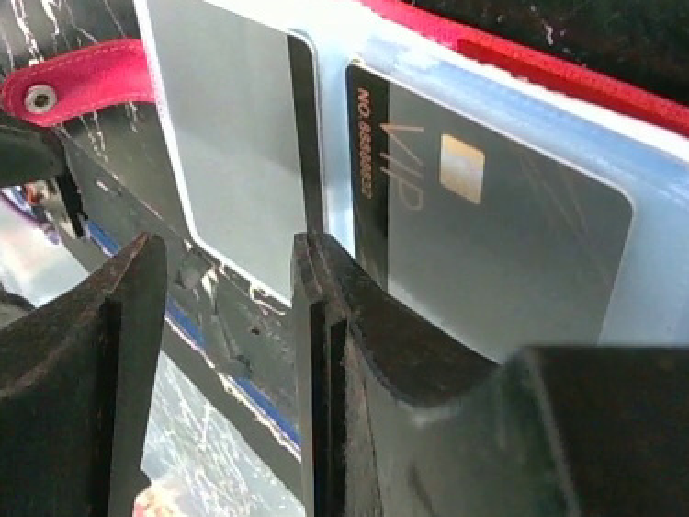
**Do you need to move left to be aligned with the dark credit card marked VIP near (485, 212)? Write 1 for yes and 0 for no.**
0

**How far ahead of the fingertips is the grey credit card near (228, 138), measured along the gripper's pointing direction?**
Close to 34 millimeters.

